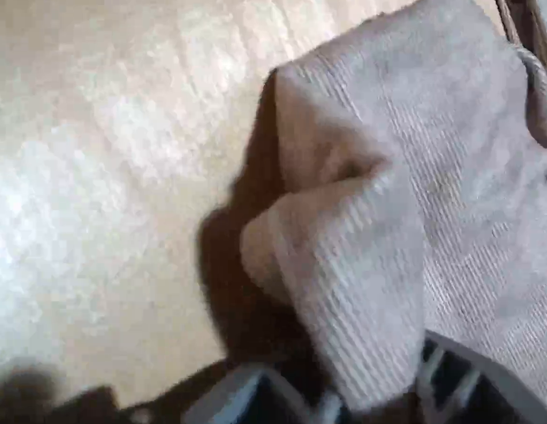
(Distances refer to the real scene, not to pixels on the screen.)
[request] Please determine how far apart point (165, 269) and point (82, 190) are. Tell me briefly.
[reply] Close to 2.0 centimeters.
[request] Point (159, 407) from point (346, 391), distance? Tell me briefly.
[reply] I'd say 3.2 centimeters.
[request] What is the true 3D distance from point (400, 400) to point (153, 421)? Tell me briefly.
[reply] Estimated: 4.5 centimeters.
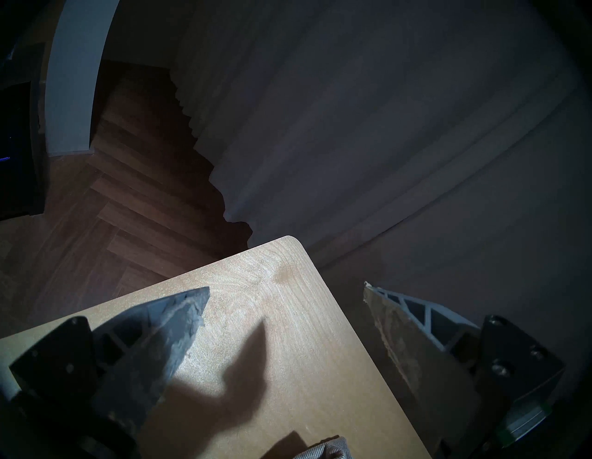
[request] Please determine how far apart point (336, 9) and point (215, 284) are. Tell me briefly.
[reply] Close to 98.3 centimeters.
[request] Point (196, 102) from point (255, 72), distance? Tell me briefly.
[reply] I'd say 56.0 centimeters.
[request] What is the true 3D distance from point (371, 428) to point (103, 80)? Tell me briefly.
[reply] Estimated: 194.6 centimeters.
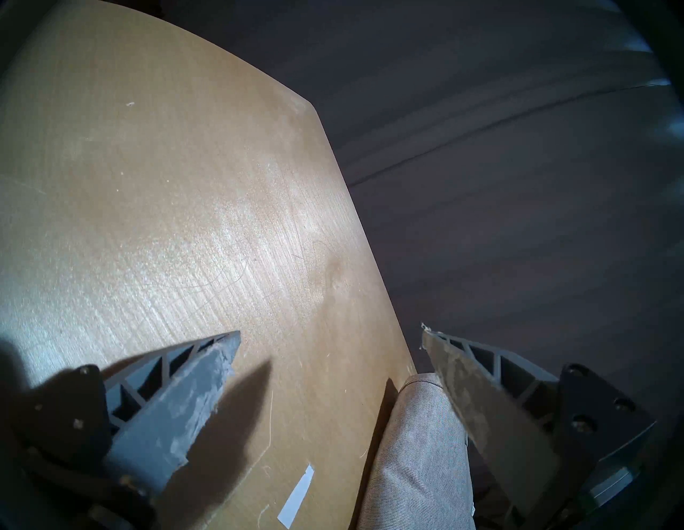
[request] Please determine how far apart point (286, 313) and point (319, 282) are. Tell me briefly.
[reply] Close to 6.8 centimeters.
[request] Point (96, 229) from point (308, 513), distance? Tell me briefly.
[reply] I'd say 20.9 centimeters.
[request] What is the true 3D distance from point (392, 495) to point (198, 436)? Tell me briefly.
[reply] Estimated: 18.4 centimeters.
